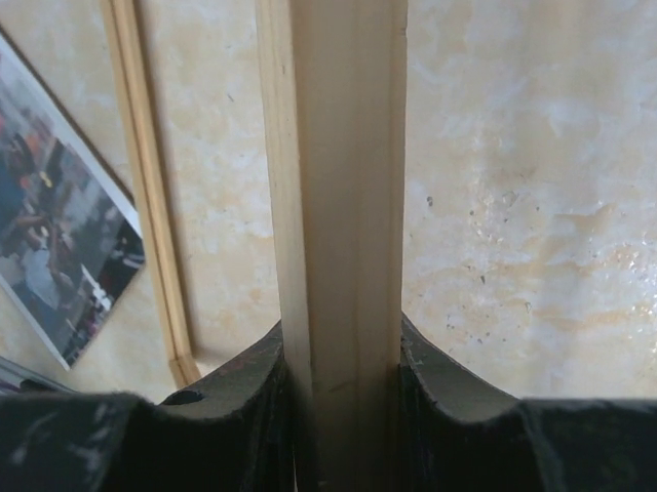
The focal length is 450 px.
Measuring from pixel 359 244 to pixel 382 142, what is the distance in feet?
0.060

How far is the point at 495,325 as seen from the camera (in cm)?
26.6

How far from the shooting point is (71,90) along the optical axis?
395mm

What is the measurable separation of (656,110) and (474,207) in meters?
0.097

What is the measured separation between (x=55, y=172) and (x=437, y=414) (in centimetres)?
48.2

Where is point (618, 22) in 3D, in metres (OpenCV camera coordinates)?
(0.131, -0.101, 0.190)

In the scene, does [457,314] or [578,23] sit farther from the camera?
[457,314]

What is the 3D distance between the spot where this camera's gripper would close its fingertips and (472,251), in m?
0.137

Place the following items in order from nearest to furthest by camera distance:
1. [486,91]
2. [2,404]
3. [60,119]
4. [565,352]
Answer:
[2,404] < [486,91] < [565,352] < [60,119]

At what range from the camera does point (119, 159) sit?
0.393m

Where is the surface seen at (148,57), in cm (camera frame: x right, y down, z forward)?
(-13.4, -14.1, 34.1)

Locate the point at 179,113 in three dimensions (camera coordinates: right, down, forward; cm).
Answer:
(-11.2, -10.0, 34.3)

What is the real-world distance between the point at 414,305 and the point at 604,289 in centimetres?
11.2

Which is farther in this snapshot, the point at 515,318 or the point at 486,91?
the point at 515,318

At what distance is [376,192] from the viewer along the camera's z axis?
7.7 cm

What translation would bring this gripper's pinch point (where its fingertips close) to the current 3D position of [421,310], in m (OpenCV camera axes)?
(0.055, 0.021, 0.140)

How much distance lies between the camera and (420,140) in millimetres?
254

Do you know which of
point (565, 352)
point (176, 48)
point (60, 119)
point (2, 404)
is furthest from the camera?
point (60, 119)

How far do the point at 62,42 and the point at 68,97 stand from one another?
1.75 inches

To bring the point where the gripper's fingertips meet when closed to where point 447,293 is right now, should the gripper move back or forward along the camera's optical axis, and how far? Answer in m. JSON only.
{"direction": "forward", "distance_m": 0.127}

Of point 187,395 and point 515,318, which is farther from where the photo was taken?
point 515,318

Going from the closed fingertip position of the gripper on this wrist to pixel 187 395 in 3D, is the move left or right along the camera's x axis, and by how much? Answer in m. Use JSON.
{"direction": "left", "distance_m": 0.030}

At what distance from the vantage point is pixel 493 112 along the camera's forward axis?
22.9 centimetres

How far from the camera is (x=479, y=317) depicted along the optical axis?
0.883 feet

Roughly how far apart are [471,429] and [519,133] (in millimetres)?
219

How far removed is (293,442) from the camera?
0.272ft

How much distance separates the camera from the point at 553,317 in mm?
246
